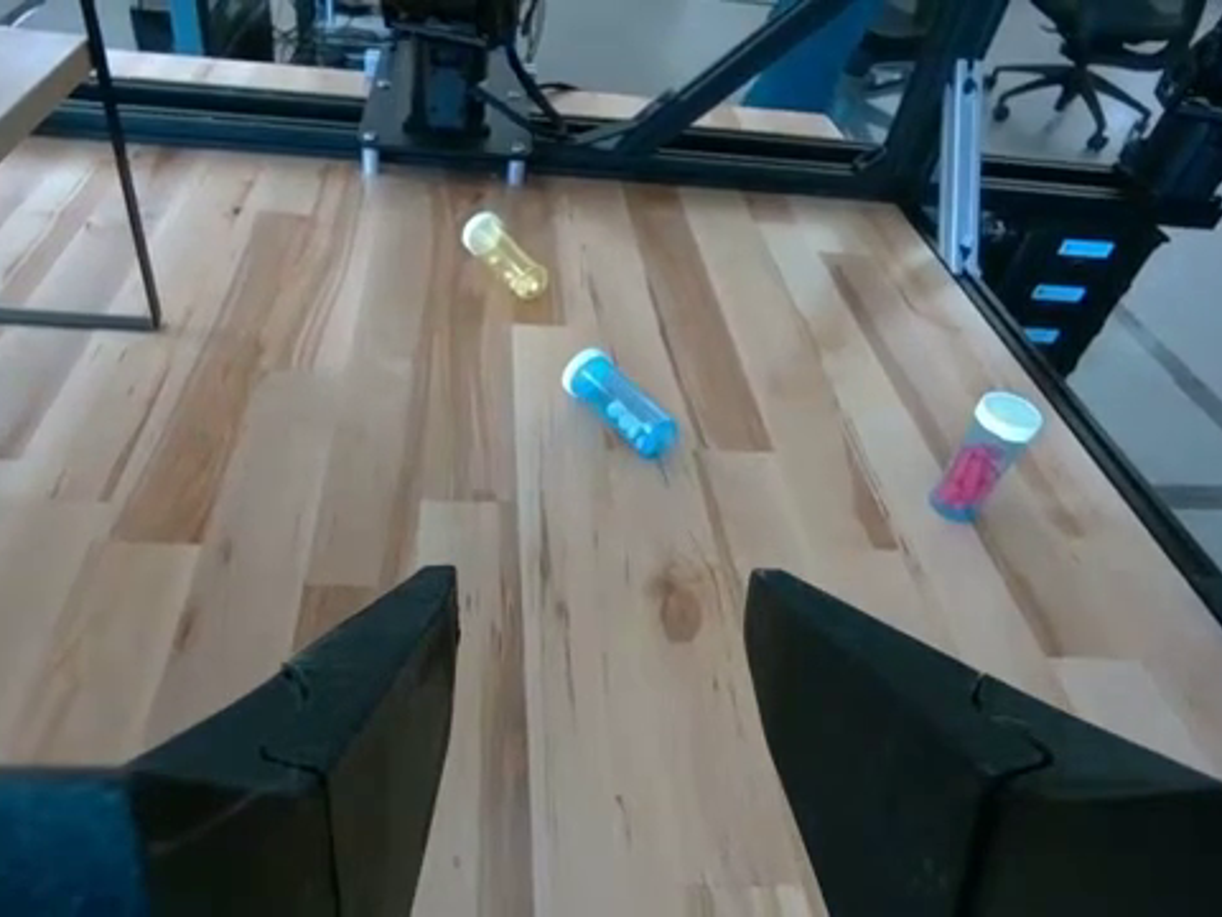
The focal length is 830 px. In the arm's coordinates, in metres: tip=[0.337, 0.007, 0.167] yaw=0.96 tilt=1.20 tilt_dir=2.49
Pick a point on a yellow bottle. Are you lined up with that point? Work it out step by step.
Yellow bottle: pixel (490, 243)
Where the gripper would land if it went straight down: below the image
Offset right in the image ≈ -0.030 m
Offset up in the image ≈ 0.407 m
Image right, in the arm's axes = (cos(yaw), sin(yaw)) = (cos(0.96), sin(0.96)) = (0.574, 0.819)
Image up, in the arm's axes = (-sin(yaw), cos(yaw)) = (-0.819, 0.574)
Move = offset right * image right + offset up * image up = -0.030 * (0.574, 0.819) + 0.407 * (-0.819, 0.574) = (-0.351, 0.209) m
Goal = tip + move = (0.337, 0.007) + (-0.351, 0.209) = (-0.014, 0.216) m
Distance to move = sqrt((-0.351)^2 + 0.209^2) = 0.409 m
Lined up (within 0.02 m)? 0.409 >= 0.02, so no
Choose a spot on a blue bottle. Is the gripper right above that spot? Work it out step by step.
Blue bottle: pixel (596, 383)
Where the gripper would land if it went straight down: below the image
Offset right in the image ≈ 0.031 m
Offset up in the image ≈ 0.275 m
Image right, in the arm's axes = (cos(yaw), sin(yaw)) = (cos(0.96), sin(0.96)) = (0.574, 0.819)
Image up, in the arm's axes = (-sin(yaw), cos(yaw)) = (-0.819, 0.574)
Move = offset right * image right + offset up * image up = 0.031 * (0.574, 0.819) + 0.275 * (-0.819, 0.574) = (-0.207, 0.183) m
Goal = tip + move = (0.337, 0.007) + (-0.207, 0.183) = (0.130, 0.190) m
Distance to move = sqrt((-0.207)^2 + 0.183^2) = 0.276 m
Lined up (within 0.02 m)? 0.276 >= 0.02, so no
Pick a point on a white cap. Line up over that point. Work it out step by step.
White cap: pixel (1004, 411)
Where the gripper would land if it went straight down: below the image
Offset right in the image ≈ 0.208 m
Offset up in the image ≈ 0.223 m
Image right, in the arm's axes = (cos(yaw), sin(yaw)) = (cos(0.96), sin(0.96)) = (0.574, 0.819)
Image up, in the arm's axes = (-sin(yaw), cos(yaw)) = (-0.819, 0.574)
Move = offset right * image right + offset up * image up = 0.208 * (0.574, 0.819) + 0.223 * (-0.819, 0.574) = (-0.063, 0.298) m
Goal = tip + move = (0.337, 0.007) + (-0.063, 0.298) = (0.274, 0.305) m
Distance to move = sqrt((-0.063)^2 + 0.298^2) = 0.305 m
Lined up before the move (within 0.02 m)? 0.305 >= 0.02, so no
